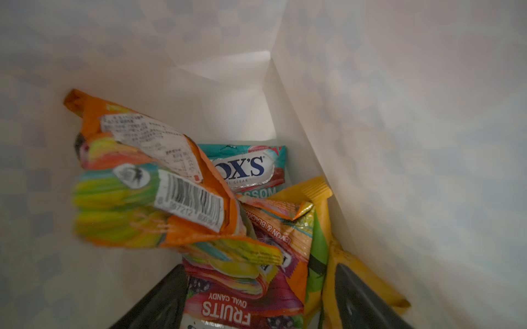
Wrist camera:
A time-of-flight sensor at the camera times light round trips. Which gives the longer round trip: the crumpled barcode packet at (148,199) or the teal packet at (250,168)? the teal packet
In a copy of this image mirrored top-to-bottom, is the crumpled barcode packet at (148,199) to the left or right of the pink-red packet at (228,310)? left
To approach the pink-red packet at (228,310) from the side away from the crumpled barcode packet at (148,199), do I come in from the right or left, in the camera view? right
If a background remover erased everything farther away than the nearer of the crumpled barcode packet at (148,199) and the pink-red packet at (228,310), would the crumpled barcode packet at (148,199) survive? yes
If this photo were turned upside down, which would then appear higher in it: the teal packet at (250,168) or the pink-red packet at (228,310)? the pink-red packet
